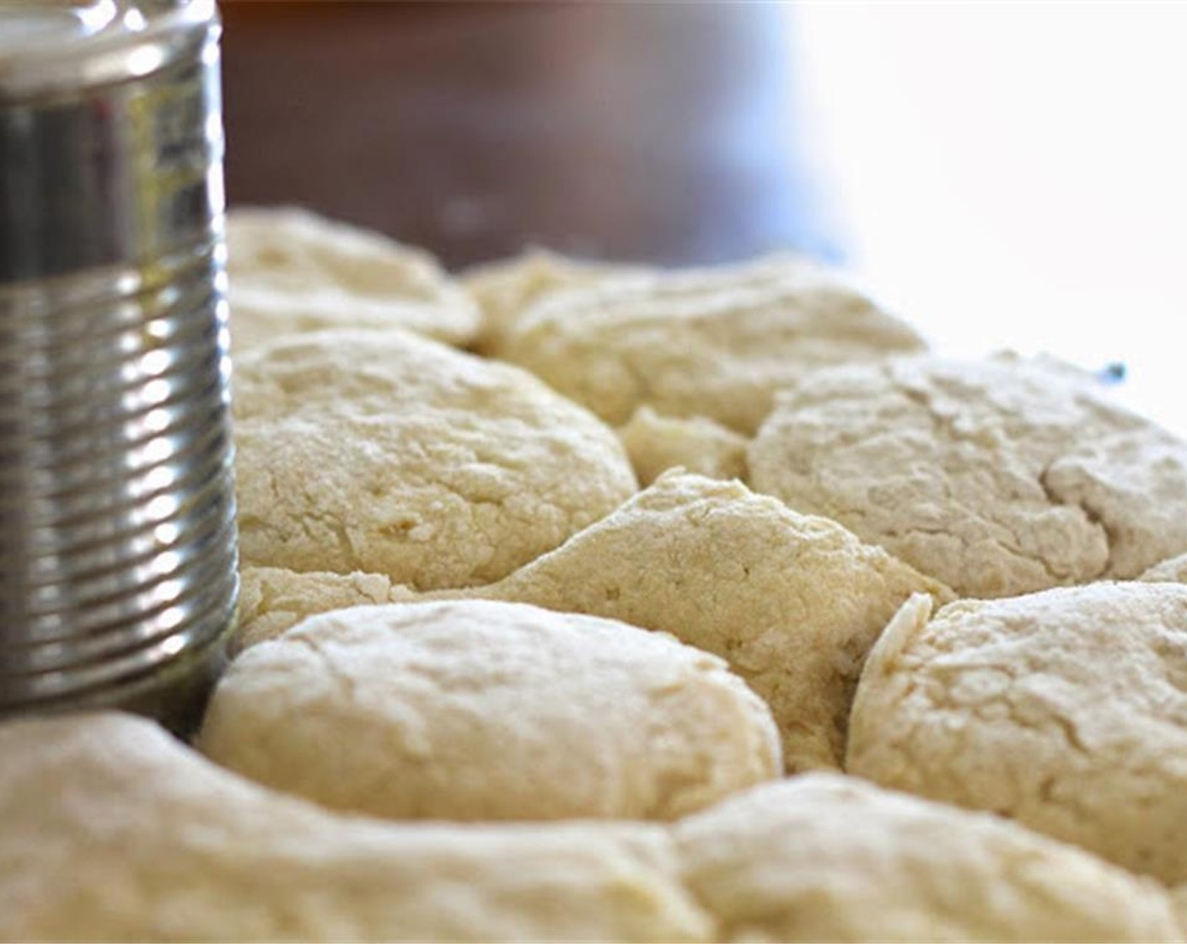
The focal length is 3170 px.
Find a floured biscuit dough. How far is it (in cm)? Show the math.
Location: (488, 715)
Edge pixels: (212, 700), (773, 729)
Span in pixels = sqrt((773 - 212)^2 + (729 - 700)^2) = 562 px
Actual span: about 7.2 cm
Distance = focal length * actual span / span in pixels = 3170 * 7.2 / 562 = 40.6 cm
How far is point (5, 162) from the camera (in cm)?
37.9
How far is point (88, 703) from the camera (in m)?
0.406
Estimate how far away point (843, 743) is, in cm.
44.3
